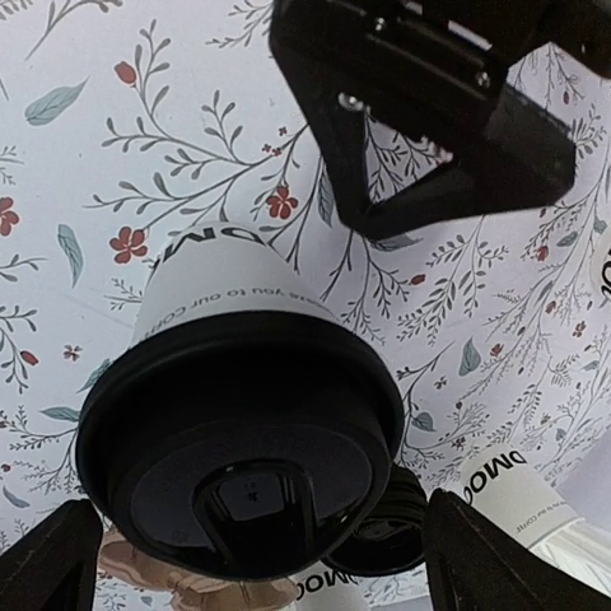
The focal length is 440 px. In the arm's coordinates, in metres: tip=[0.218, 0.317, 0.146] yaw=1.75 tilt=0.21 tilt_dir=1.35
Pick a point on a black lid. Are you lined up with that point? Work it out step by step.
Black lid: at (239, 442)
Going straight down, the gripper lands at: (253, 501)
Error right in the image ≈ -0.003 m
Error up in the image ≈ 0.025 m
Image right, in the arm's axes = (cos(yaw), sin(yaw)) = (cos(1.75), sin(1.75)) = (-0.178, 0.984)
Image up, in the arm's axes = (-sin(yaw), cos(yaw)) = (-0.984, -0.178)
Move = error right * image right + error up * image up = -0.003 * (-0.178, 0.984) + 0.025 * (-0.984, -0.178) = (-0.024, -0.007) m
Target = tip + move = (0.218, 0.317) + (-0.024, -0.007) = (0.194, 0.310) m
Distance to move = sqrt((-0.024)^2 + (-0.007)^2) = 0.025 m
Lined up (within 0.02 m)? 0.025 >= 0.02, so no
